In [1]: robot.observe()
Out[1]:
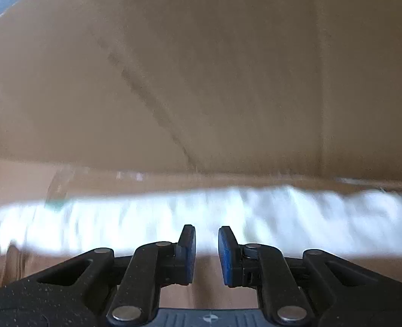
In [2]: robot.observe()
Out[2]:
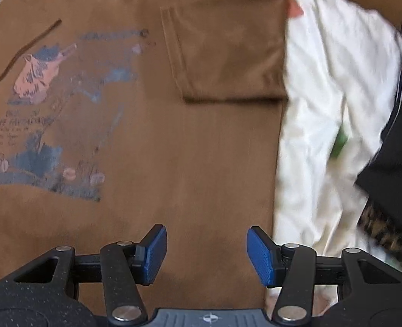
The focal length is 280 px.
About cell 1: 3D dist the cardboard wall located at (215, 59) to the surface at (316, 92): 5.5 centimeters
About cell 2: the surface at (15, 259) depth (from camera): 18.3 centimeters
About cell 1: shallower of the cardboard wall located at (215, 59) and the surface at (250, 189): The cardboard wall located at (215, 59)
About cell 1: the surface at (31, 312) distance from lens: 5.1 centimeters
